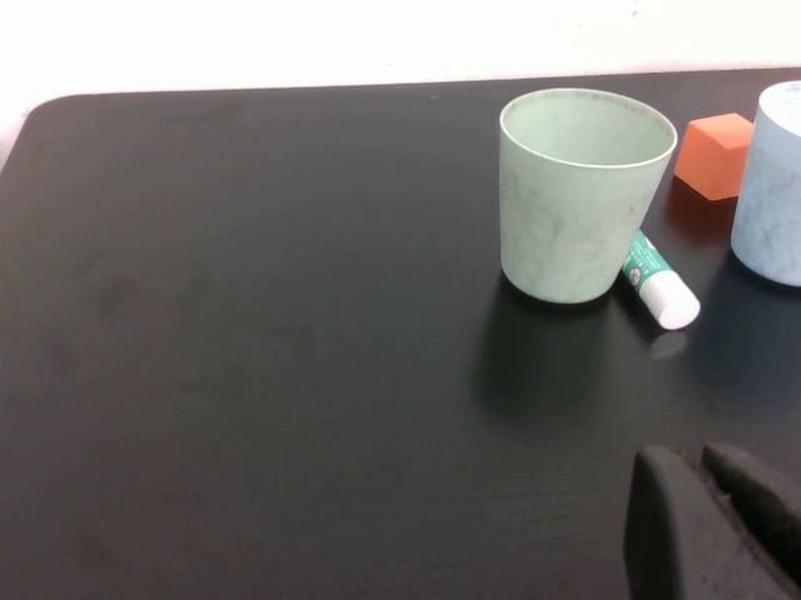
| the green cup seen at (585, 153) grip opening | 68 mm |
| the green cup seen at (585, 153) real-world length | 103 mm |
